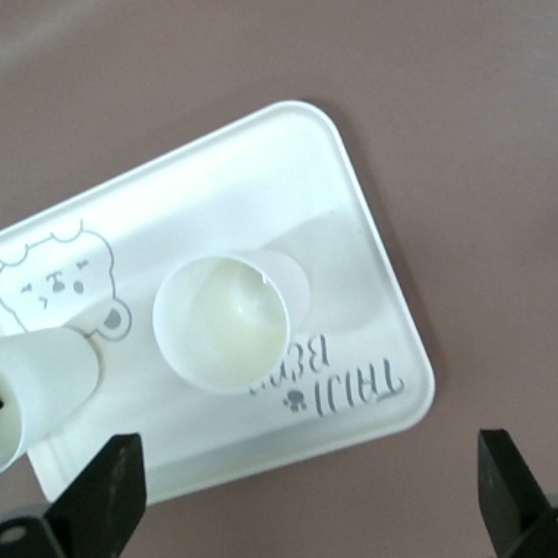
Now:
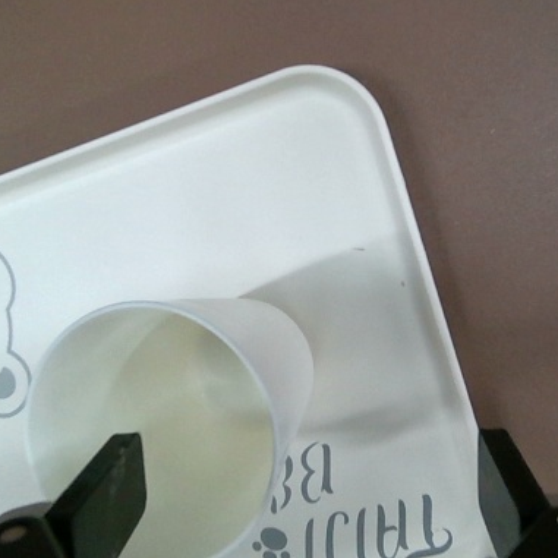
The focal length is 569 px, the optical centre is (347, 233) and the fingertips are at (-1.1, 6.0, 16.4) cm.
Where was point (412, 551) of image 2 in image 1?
[380, 394]
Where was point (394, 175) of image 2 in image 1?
[347, 166]
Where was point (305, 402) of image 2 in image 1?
[305, 310]
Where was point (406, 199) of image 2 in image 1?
[355, 180]
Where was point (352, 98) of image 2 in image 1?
[316, 119]
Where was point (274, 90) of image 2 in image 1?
[266, 118]
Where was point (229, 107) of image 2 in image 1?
[238, 132]
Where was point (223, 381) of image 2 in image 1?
[253, 301]
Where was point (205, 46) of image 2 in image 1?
[219, 90]
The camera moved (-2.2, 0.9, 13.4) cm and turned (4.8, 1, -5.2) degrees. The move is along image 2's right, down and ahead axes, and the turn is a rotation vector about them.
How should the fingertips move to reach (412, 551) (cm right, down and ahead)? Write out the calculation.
Match in image 1: (380, 394)
Lens distortion: small
Corrected for the turn = (380, 394) rotated by (-4.8, -1, 5.2) degrees = (354, 449)
Disparity in y = 449 − 551 = -102 px
Pixels from centre = 449 − 233 = 216 px
Depth = (focal length × move down − pixels from centre × move ahead) ÷ disparity = (569 × 0.9 − 216 × 13.4) ÷ (-102) = (512.1 − 2894.4) ÷ (-102) = -2382.3 ÷ (-102) = 23.4 cm
Right of the camera ≈ 2.7 cm
Down from the camera ≈ 13.3 cm
Offset = (right, down, depth) − fingertips = (2.7, 13.3, 23.4) − (-1.1, 6.0, 16.4) = (3.8, 7.3, 7.0) cm
Between the fingers? no
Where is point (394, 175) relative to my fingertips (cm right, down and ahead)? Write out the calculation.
Match in image 1: (347, 166)
Lens distortion: small
Corrected for the turn = (347, 166) rotated by (-4.8, -1, 5.2) degrees = (341, 214)
Disparity in x = 341 − 394 = -53 px
Pixels from centre = 341 − 347 = -6 px
Depth = (focal length × move right − pixels from centre × move ahead) ÷ disparity = (569 × (-2.2) − (-6) × 13.4) ÷ (-53) = (-1251.8 − (-80.4)) ÷ (-53) = -1171.4 ÷ (-53) = 22.1 cm
Right of the camera = (x − centre x) × depth ÷ focal length = (394 − 347) × 22.1 ÷ 569 = 1.8 cm
Down from the camera = (y − centre y) × depth ÷ focal length = (175 − 233) × 22.1 ÷ 569 = -2.3 cm
Offset = (right, down, depth) − fingertips = (1.8, -2.3, 22.1) − (-1.1, 6.0, 16.4) = (2.9, -8.3, 5.7) cm
Between the fingers? no
